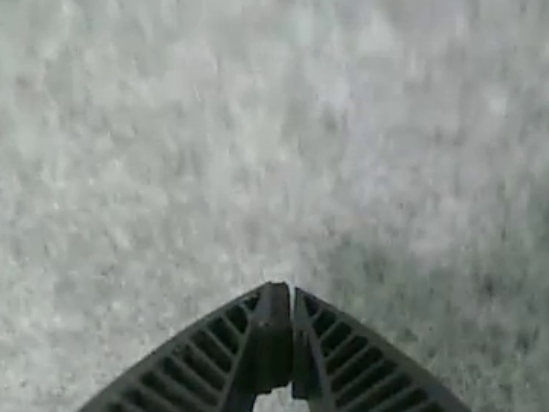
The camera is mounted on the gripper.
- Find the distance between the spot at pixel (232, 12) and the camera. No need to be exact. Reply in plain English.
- The spot at pixel (232, 12) sits about 17 centimeters away.
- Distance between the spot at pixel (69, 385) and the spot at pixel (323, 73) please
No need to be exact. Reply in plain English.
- Around 9 centimeters.
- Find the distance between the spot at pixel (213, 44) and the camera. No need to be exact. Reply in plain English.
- About 16 centimeters from the camera.
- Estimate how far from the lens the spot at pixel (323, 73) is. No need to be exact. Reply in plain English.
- 16 centimeters, roughly.
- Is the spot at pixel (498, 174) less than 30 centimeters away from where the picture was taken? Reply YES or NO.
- YES
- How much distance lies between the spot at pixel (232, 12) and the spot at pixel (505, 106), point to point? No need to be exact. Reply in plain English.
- approx 7 centimeters
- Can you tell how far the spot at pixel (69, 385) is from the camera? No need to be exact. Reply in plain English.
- Roughly 15 centimeters from the viewpoint.
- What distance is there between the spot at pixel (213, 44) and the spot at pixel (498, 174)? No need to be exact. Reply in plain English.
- approx 7 centimeters
